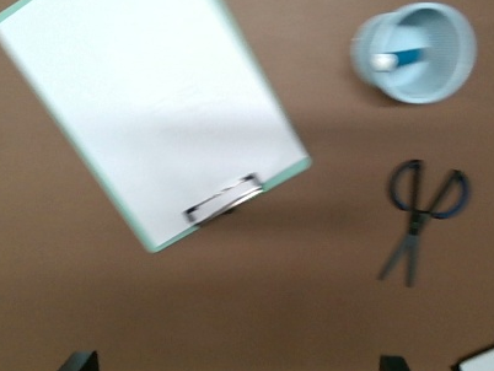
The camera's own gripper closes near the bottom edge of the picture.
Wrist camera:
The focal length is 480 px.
<question>In the gripper's frame of reference, is the clipboard at pixel [128, 44] up or down from the jaws' axis, and how much, in m? Positive means down.</question>
<answer>-0.179</answer>
<question>Determine if the end effector, advanced 0.2 m along its pointing direction, would still be short of the clipboard at pixel [128, 44].</question>
<answer>yes</answer>
<question>With respect to the gripper, is the clipboard at pixel [128, 44] located on the left or on the right?</question>
<answer>left</answer>
